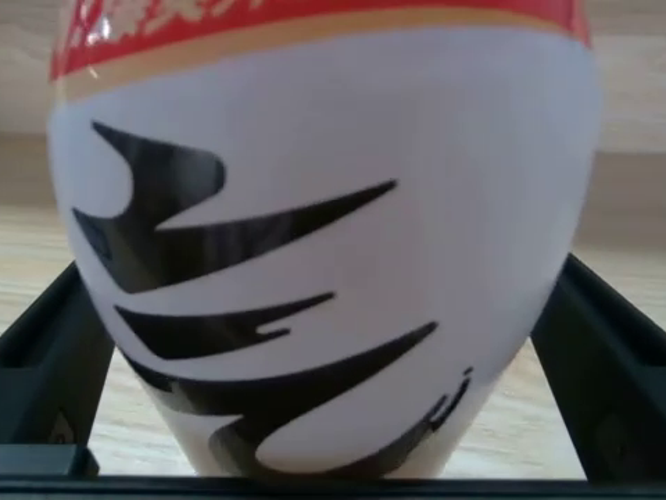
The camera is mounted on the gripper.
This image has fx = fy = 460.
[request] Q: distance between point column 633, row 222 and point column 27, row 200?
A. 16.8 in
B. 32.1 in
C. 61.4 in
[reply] A. 16.8 in
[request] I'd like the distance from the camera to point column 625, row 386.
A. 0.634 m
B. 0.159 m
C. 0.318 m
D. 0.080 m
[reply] D. 0.080 m
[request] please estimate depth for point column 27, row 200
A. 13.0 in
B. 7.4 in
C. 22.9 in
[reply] A. 13.0 in
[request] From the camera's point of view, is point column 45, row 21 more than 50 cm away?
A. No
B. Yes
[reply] A. No
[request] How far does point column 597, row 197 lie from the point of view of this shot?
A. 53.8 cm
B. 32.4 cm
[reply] B. 32.4 cm
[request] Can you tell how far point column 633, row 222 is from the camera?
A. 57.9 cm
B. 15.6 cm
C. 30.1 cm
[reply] C. 30.1 cm
